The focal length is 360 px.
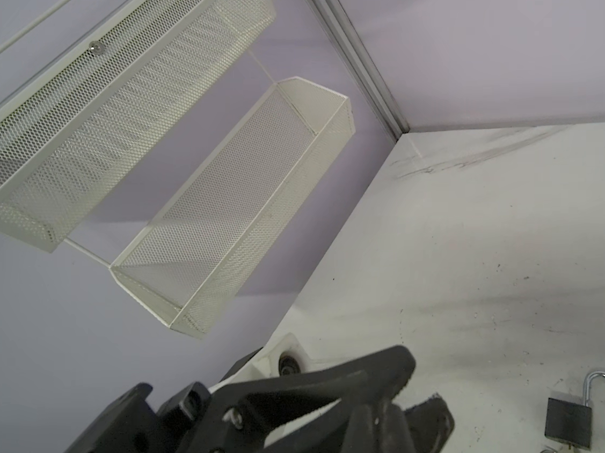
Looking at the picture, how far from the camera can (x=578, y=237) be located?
0.33 m

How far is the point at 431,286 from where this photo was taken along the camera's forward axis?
0.43 meters

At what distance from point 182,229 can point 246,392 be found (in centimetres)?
40.6

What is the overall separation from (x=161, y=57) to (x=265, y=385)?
1.034 feet

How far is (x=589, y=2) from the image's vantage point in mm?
336

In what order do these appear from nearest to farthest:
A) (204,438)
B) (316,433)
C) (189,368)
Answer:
(316,433) < (204,438) < (189,368)

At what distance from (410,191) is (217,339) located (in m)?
0.37

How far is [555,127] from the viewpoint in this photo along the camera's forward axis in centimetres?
43.4

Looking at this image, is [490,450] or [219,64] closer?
[490,450]

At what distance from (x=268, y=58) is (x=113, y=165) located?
0.987 feet

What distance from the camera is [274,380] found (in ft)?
0.46

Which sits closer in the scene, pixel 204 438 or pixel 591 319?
pixel 204 438

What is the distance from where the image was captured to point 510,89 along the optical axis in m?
0.48

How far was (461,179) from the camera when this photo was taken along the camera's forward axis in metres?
0.50

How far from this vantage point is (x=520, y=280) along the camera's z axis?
13.91 inches

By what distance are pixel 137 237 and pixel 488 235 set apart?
1.432 ft

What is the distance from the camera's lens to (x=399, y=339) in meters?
0.42

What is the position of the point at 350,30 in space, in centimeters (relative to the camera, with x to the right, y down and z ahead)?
(8.7, -31.8, 61.4)

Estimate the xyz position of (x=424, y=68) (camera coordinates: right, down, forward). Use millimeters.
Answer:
(205, -248, 569)

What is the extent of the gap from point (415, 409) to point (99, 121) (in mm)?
337

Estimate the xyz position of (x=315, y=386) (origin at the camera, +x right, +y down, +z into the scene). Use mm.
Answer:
(6, 51, 127)

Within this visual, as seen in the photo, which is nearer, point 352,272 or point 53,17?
point 53,17

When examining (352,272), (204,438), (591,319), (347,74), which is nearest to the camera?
(204,438)
